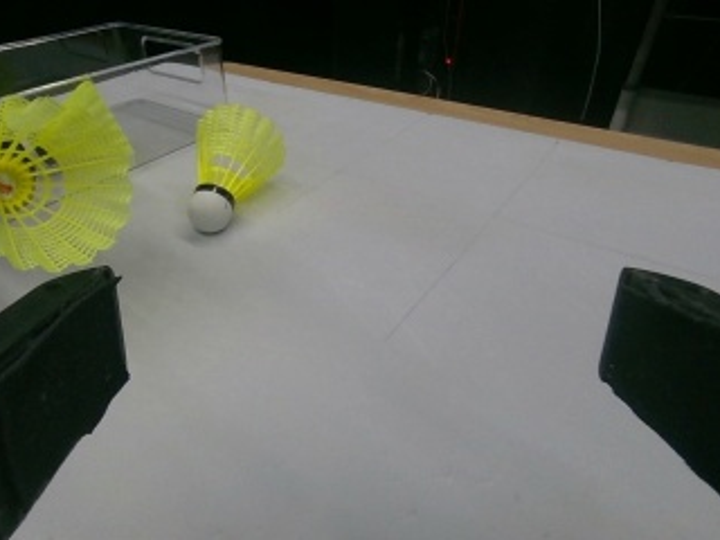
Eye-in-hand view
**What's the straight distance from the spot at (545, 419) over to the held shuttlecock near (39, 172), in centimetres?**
22.5 centimetres.

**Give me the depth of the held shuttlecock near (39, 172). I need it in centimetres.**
18.8 centimetres.

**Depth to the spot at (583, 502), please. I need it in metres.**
0.169 metres.

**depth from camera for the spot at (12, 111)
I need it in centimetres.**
17.4 centimetres.

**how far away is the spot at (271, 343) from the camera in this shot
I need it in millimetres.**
223 millimetres.

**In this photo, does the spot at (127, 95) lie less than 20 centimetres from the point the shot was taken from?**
No.

